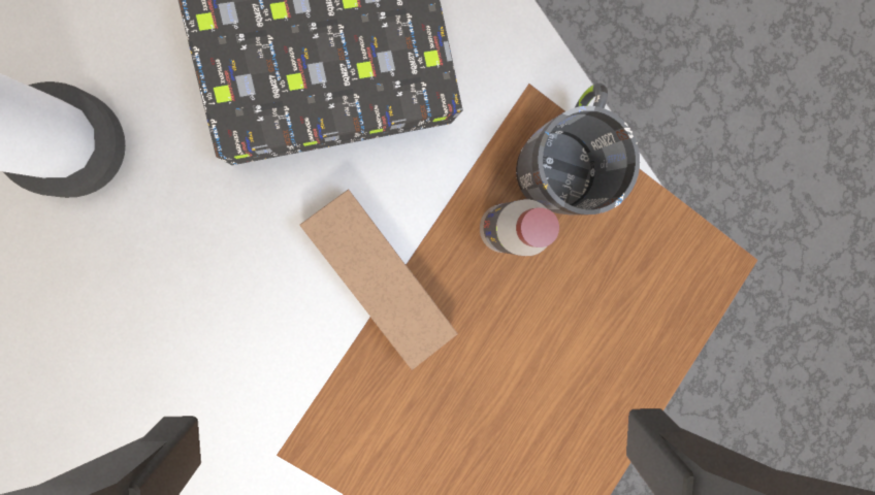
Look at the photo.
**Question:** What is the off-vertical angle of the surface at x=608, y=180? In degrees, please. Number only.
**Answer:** 4

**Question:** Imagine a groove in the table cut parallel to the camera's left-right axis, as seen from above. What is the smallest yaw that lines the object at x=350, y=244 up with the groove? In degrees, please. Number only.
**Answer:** 53

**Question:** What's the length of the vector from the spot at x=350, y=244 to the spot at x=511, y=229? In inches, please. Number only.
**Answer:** 5.2

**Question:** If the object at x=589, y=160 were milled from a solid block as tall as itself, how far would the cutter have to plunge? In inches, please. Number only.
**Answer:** 2.8

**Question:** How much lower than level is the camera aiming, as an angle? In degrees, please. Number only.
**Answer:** 81

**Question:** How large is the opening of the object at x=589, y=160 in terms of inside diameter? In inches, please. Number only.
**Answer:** 3.1

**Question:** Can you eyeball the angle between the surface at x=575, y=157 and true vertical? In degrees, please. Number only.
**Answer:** 90

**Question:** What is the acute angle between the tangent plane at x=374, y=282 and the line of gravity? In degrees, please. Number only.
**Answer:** 90

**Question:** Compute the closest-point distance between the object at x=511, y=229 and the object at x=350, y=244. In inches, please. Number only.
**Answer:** 2.8

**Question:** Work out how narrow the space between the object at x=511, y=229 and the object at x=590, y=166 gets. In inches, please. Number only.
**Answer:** 0.3

